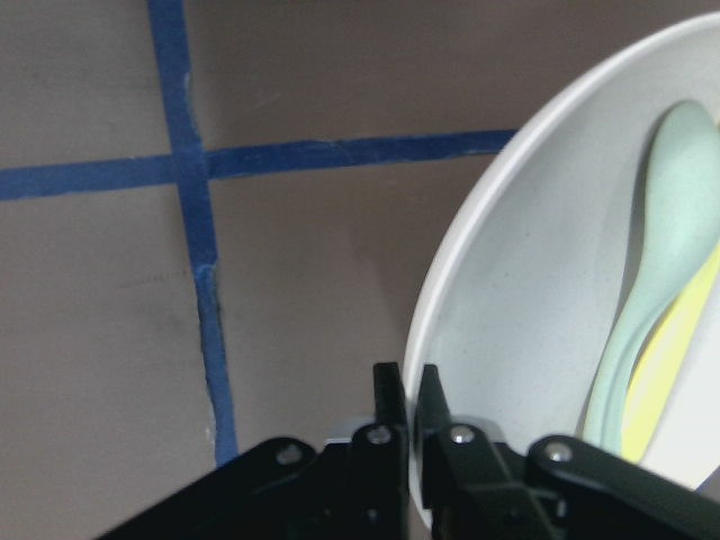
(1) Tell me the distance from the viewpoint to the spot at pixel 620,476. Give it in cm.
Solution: 9.7 centimetres
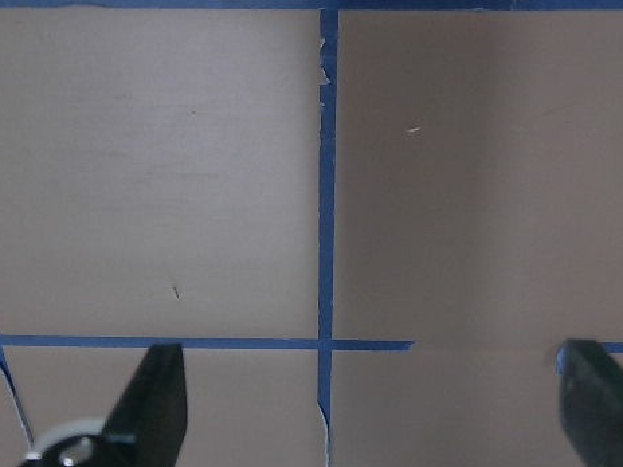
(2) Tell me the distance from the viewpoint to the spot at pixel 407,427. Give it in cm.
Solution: 49.0 centimetres
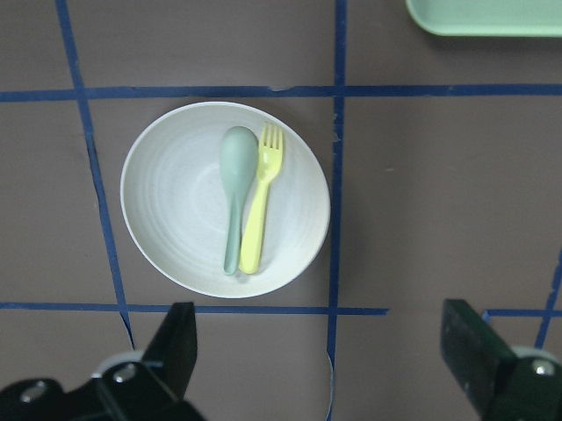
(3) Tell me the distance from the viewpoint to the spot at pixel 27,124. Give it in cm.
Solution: 38.6 centimetres
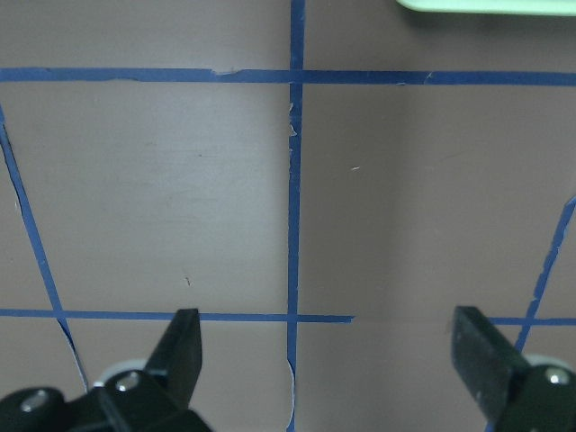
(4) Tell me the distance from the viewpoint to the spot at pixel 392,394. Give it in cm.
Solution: 47.8 centimetres
